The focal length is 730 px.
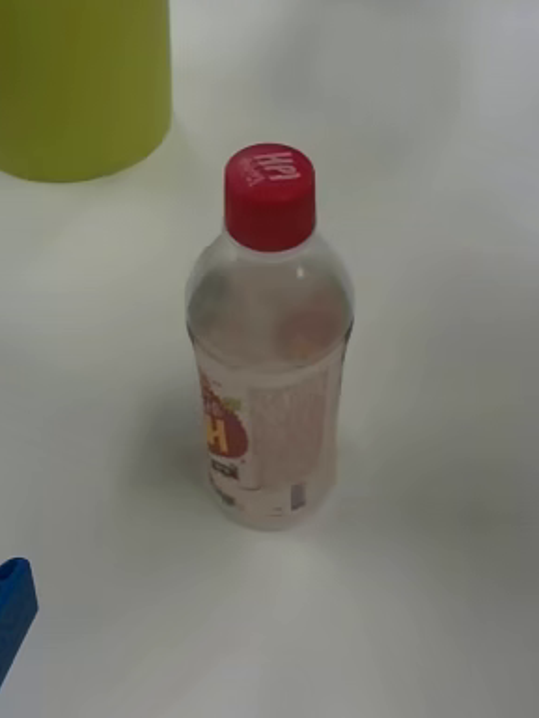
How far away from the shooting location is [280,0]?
73.1 centimetres

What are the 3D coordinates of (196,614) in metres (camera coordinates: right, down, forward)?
(-0.036, 0.127, 0.366)

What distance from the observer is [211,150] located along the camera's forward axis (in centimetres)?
58.6

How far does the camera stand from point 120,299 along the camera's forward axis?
492 mm

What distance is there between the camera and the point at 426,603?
366 millimetres

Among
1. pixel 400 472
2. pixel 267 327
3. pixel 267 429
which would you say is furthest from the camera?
pixel 400 472

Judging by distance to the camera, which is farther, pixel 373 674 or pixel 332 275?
pixel 373 674

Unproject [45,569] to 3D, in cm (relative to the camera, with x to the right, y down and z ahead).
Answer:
(-11.5, 10.9, 38.1)

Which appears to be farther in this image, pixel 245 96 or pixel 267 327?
pixel 245 96

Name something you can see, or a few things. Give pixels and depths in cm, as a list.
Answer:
- bottle (267, 349): 27.4 cm

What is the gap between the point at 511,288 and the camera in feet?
1.63

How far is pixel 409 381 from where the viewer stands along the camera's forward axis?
1.475 feet

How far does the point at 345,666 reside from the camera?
13.75 inches

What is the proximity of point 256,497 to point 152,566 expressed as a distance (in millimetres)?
70

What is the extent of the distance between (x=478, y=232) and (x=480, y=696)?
0.32m

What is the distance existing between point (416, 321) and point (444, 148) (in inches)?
7.44

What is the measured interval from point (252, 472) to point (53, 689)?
5.45 inches

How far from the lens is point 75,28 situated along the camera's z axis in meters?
0.47
